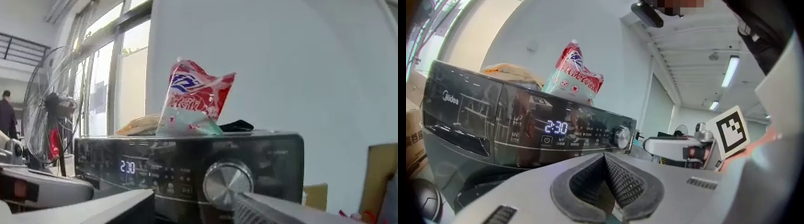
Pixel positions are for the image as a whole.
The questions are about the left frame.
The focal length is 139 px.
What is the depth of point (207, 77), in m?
0.43
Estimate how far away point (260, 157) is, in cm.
17.3
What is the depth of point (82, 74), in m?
2.26
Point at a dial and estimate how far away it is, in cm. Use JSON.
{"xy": [227, 183], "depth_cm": 17.0}
